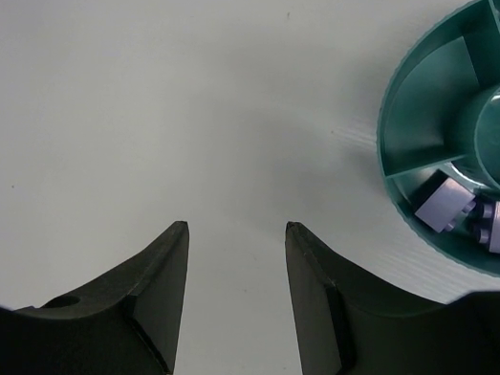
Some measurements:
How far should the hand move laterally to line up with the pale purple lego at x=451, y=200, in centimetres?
13.2 cm to the right, approximately.
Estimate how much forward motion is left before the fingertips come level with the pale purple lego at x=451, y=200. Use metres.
Roughly 0.057 m ahead of the tips.
